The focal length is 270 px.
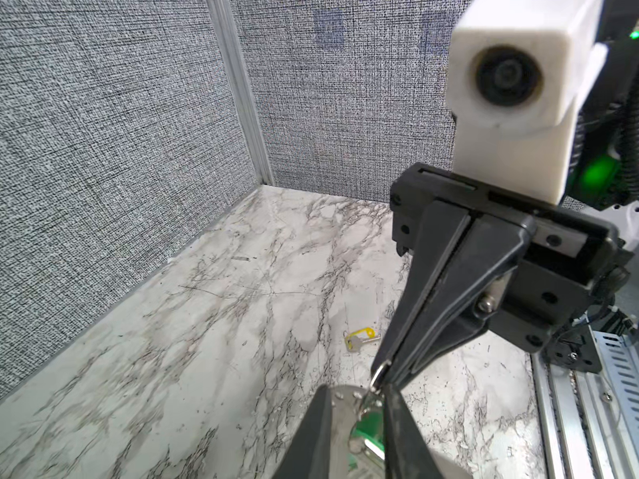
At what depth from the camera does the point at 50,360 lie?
507 millimetres

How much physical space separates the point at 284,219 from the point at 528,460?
610 mm

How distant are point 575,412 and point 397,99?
0.618 meters

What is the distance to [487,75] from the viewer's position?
83 mm

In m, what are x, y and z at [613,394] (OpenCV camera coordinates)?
(0.382, 0.189, 0.293)

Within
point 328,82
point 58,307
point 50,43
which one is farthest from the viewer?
point 328,82

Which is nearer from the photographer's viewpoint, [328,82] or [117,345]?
[117,345]

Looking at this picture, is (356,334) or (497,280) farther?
(356,334)

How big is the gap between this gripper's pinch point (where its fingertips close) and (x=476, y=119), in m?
0.107

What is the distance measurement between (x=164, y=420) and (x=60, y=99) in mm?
486

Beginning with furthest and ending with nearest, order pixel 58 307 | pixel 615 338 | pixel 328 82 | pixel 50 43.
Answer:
pixel 328 82
pixel 58 307
pixel 50 43
pixel 615 338

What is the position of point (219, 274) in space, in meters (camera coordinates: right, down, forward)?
(-0.199, 0.069, 0.581)

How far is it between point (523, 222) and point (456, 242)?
29 mm

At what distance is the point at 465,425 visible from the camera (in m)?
0.305

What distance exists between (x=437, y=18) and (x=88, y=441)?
0.836 metres

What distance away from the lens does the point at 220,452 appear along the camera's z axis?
33.8cm

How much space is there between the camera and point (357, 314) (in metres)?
0.453

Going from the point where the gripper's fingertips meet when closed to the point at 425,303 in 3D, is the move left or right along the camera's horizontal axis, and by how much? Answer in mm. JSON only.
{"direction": "right", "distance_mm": 32}

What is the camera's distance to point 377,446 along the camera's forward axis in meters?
0.063

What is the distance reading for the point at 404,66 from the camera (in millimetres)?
571

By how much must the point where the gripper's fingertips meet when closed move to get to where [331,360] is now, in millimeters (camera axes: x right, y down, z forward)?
(9, 118, 308)

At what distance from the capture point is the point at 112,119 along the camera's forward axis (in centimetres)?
55.4

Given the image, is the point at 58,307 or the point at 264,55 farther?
the point at 264,55

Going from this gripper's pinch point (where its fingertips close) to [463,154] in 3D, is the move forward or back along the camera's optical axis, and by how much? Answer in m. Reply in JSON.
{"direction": "forward", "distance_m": 0.038}

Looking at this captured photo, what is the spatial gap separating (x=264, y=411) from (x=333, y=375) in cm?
9.9

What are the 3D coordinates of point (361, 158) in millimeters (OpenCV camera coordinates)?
(122, -209, 739)

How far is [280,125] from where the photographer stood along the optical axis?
2.615 ft
